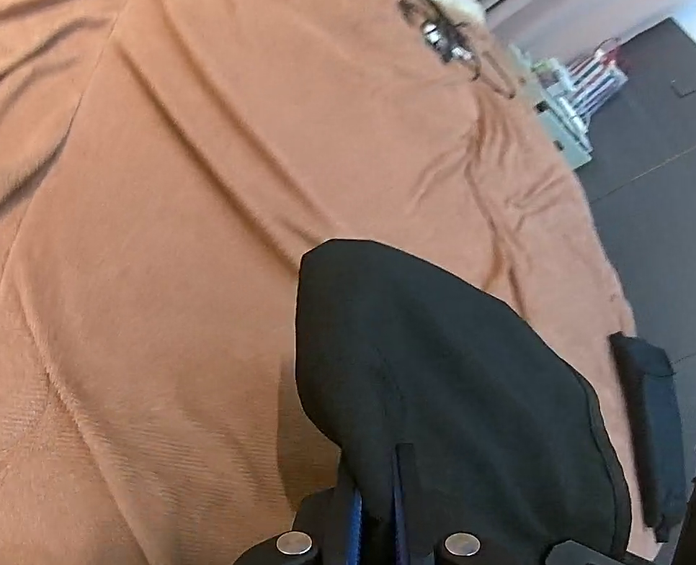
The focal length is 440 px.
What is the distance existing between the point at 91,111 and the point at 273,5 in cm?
22.8

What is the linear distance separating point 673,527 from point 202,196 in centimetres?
70.5

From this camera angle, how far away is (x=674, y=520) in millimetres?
440

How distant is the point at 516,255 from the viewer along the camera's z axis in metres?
0.435

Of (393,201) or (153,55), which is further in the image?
(393,201)

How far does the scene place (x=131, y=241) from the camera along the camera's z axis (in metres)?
0.179

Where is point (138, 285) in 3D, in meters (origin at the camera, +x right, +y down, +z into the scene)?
(-0.088, -0.001, 0.173)

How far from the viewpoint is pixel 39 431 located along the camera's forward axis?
120 millimetres

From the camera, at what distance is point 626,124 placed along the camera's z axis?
141.8 centimetres

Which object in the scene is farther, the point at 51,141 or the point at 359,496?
the point at 51,141

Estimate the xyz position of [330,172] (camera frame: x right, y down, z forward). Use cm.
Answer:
(-1.2, -7.5, 29.3)

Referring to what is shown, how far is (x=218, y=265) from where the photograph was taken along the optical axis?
0.670ft

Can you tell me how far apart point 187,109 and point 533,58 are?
65.94 inches

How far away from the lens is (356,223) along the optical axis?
0.938ft

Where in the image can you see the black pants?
(442,374)

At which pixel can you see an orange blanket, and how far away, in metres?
[117, 187], 0.185 metres

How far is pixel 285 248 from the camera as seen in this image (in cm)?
23.3

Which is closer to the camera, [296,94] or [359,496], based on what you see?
[359,496]

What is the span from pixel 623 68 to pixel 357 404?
1992 millimetres
